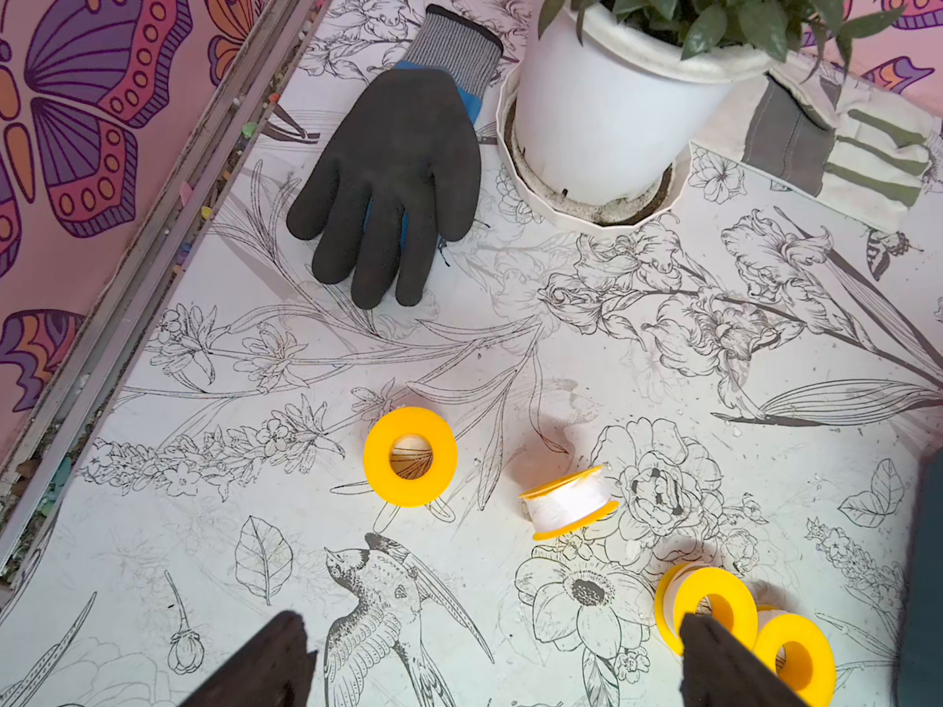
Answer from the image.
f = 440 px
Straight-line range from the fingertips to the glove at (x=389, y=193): 11.7 inches.
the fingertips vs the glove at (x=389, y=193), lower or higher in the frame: Lower.
